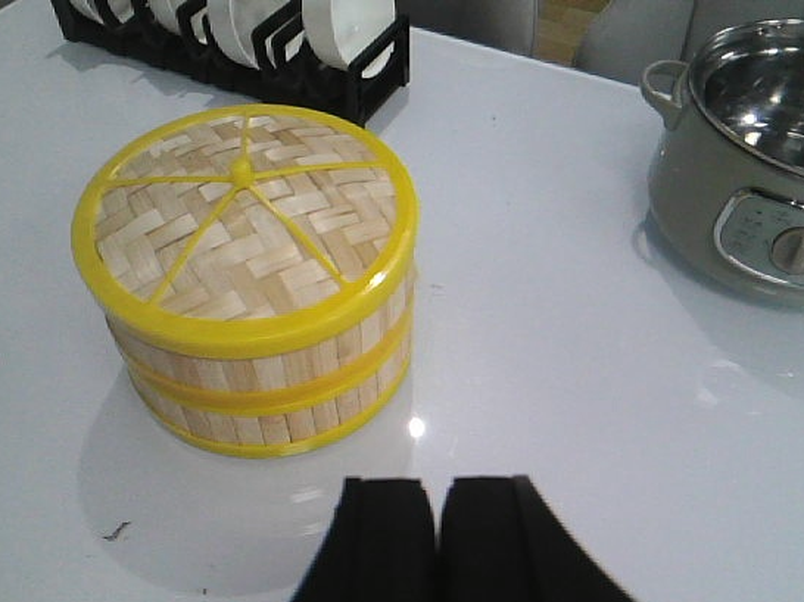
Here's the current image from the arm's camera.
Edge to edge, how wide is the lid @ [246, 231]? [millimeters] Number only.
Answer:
215
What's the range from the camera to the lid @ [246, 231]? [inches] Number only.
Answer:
17.5
